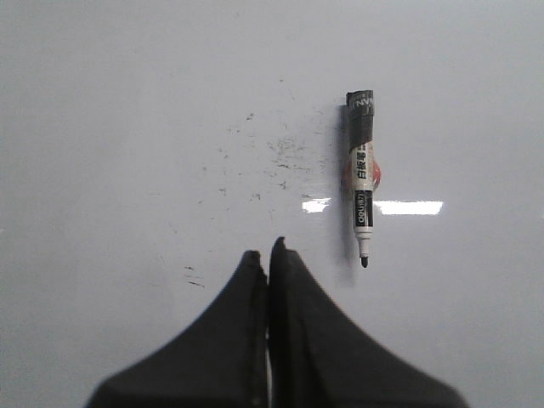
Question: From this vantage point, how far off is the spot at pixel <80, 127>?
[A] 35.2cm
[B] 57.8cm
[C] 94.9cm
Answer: A

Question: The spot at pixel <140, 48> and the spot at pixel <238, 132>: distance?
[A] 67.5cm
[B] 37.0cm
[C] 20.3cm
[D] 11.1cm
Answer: D

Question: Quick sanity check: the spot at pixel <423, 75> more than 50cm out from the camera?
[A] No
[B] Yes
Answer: A

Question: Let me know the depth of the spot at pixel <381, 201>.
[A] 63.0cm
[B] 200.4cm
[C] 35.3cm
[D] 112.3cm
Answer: C

